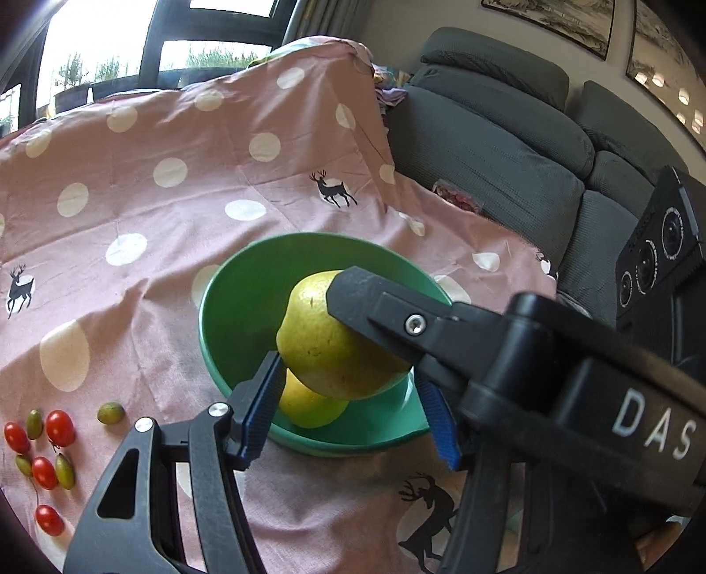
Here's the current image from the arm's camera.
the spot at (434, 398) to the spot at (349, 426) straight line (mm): 132
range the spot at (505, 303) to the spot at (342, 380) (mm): 423
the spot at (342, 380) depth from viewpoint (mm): 97
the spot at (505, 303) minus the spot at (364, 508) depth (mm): 295
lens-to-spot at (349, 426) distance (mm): 193
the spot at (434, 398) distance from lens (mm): 85
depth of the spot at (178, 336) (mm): 187
